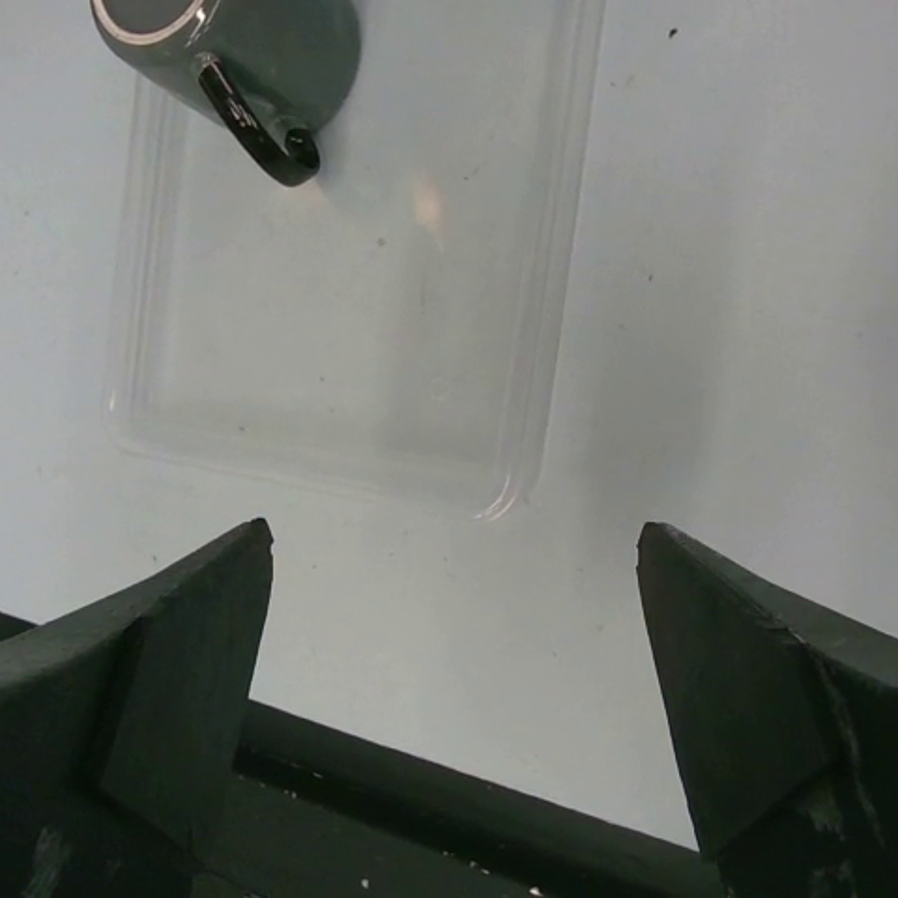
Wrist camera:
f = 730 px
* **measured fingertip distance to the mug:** 0.265 meters.
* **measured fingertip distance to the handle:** 0.251 meters.
